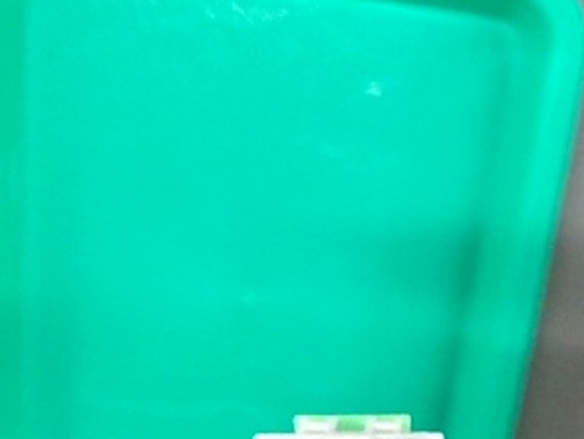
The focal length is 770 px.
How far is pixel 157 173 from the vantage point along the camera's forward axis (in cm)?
36.6

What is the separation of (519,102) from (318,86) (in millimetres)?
88

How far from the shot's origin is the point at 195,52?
352 mm

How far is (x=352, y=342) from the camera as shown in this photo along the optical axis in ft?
1.21

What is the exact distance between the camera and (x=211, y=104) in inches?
14.01

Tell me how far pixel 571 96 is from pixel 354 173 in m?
0.10

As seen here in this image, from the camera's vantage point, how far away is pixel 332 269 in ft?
1.19

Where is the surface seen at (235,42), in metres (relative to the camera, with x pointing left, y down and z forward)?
(0.023, -0.076, 0.349)

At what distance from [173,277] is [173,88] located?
0.09 meters

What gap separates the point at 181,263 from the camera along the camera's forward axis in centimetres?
37.3

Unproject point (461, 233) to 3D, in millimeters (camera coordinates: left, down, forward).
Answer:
(-79, 6, 351)

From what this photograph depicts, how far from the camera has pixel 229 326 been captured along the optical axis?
14.79 inches

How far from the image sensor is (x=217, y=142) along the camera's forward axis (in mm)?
359

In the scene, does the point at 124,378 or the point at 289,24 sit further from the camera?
the point at 124,378

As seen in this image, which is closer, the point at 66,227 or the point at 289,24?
the point at 289,24

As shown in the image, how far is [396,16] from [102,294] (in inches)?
7.40

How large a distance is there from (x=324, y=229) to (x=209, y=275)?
0.195ft

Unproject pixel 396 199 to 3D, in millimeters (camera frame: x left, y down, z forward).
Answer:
(-48, -9, 353)

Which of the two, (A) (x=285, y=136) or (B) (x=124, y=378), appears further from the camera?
(B) (x=124, y=378)

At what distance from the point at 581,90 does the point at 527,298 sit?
9.1cm

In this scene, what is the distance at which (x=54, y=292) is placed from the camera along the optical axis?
384 millimetres
